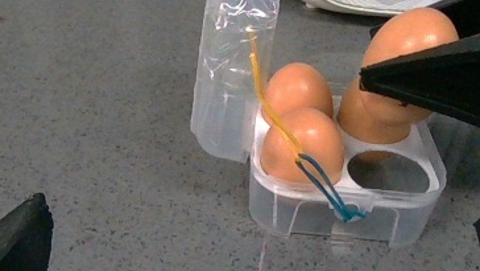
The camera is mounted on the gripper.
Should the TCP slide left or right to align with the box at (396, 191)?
right
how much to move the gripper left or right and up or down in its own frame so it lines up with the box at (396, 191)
right by 8.3 cm and down by 10.6 cm
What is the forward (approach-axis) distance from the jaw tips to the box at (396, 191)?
13.5 cm
